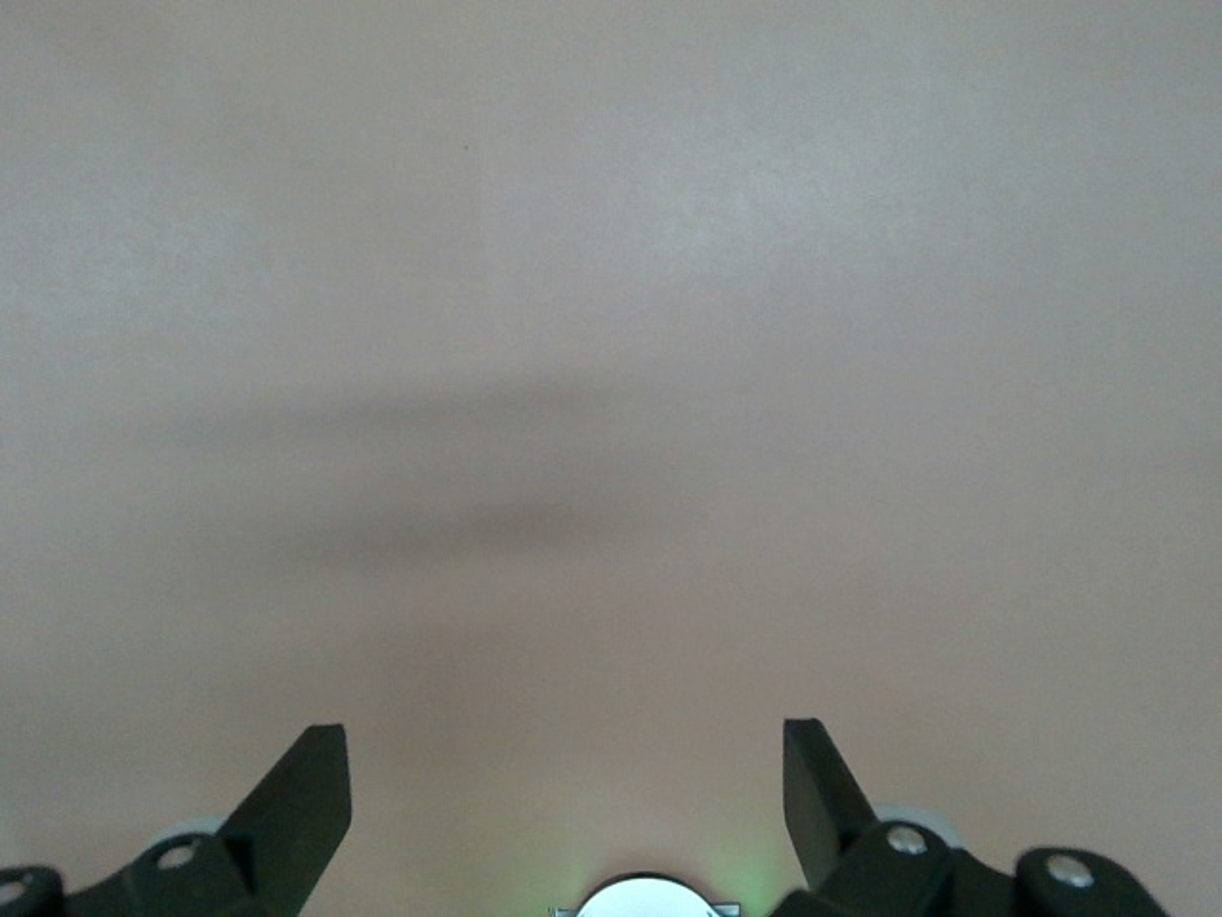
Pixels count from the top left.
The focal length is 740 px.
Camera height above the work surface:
61 cm
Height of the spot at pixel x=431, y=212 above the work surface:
0 cm
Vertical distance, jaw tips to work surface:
47 cm
